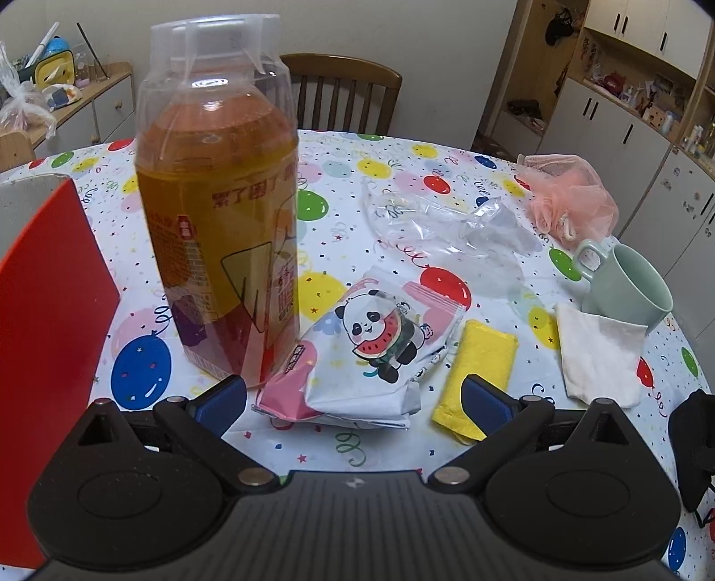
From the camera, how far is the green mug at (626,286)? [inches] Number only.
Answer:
8.3
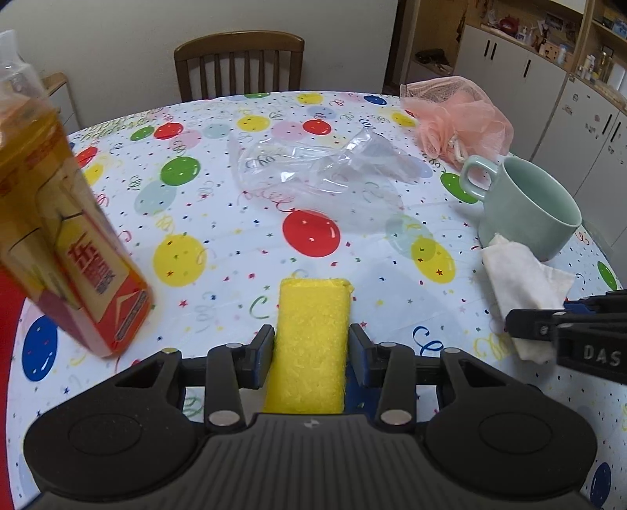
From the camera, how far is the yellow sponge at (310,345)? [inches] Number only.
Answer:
5.2
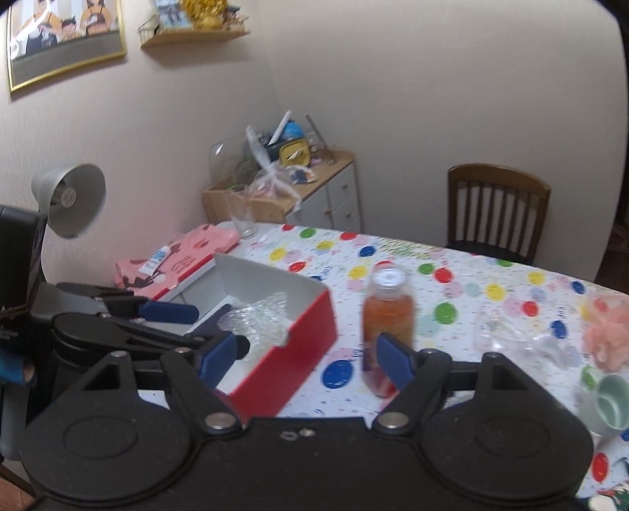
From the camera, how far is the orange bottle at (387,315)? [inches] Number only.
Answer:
11.3
